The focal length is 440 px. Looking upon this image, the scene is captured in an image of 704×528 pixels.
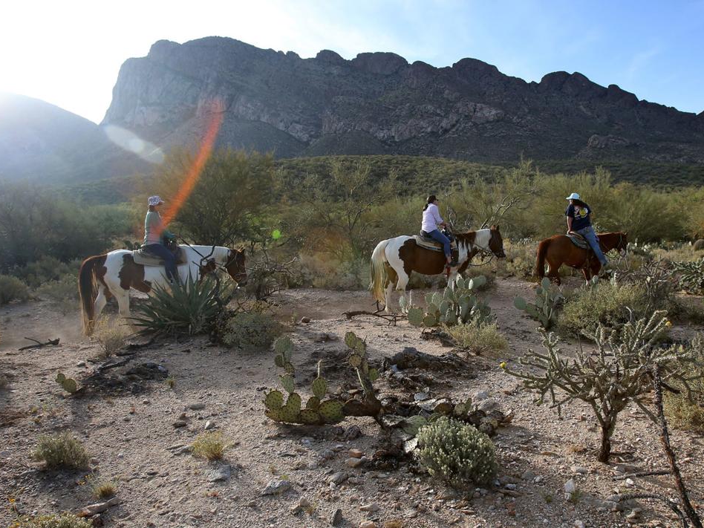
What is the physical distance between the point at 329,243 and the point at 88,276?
9344 mm

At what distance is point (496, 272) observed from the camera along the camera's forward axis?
12.9 m

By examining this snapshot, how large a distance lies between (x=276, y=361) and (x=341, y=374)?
2.76ft

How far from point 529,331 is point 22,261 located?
55.8 feet

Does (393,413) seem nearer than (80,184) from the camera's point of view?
Yes

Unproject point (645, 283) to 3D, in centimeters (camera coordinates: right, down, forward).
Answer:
(510, 33, 743)

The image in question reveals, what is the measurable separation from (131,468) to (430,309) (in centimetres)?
529

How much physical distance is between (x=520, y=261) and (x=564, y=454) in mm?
9936

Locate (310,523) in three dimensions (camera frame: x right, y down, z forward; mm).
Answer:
(-277, 1744, 3009)

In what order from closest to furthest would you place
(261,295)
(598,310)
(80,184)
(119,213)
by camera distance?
(598,310)
(261,295)
(119,213)
(80,184)

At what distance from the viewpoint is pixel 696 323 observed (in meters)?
7.62

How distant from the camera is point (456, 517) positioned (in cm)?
292

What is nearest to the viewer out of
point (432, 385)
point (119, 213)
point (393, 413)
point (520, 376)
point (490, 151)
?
point (520, 376)

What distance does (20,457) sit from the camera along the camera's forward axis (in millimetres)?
4107

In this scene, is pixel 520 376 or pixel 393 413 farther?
pixel 393 413

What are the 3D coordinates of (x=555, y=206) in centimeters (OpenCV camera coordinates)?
(914, -261, 1948)

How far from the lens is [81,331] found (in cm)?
974

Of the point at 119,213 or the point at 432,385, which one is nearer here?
the point at 432,385

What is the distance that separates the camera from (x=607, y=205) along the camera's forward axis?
752 inches

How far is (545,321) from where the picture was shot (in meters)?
7.50

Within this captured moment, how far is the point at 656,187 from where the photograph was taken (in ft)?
99.5

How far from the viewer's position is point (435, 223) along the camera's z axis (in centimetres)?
912

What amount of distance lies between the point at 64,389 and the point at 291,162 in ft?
121
